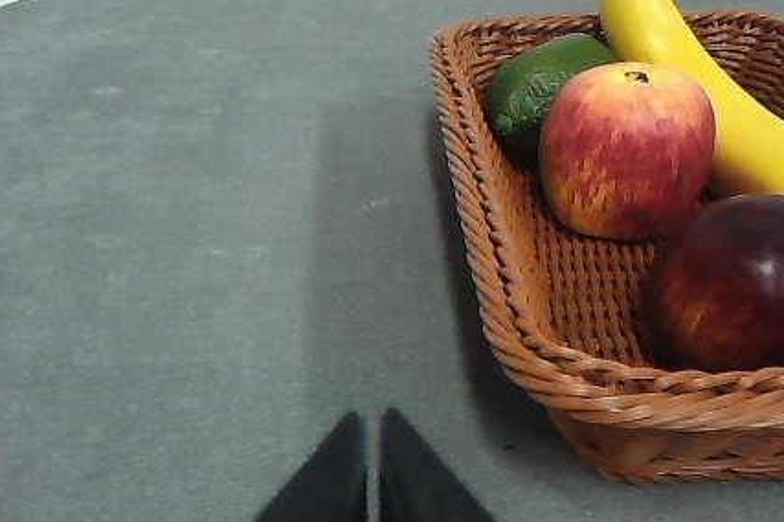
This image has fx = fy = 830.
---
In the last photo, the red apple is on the right.
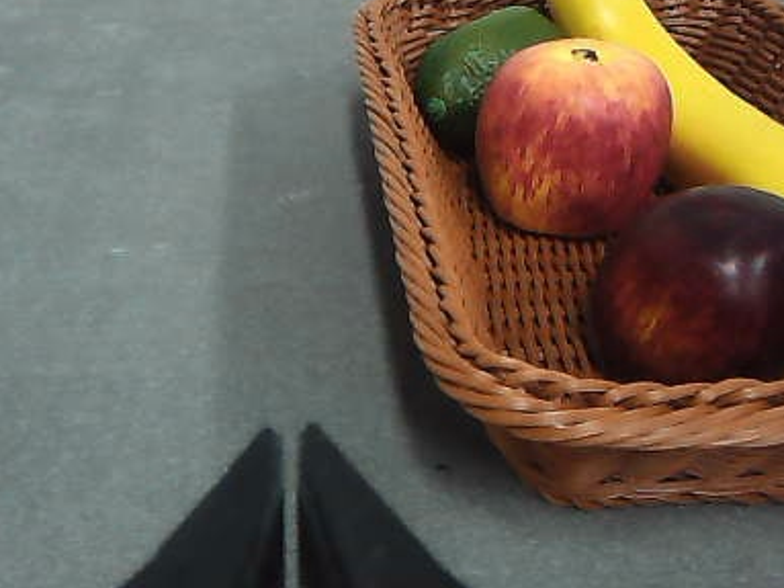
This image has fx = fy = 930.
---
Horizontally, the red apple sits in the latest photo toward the right.
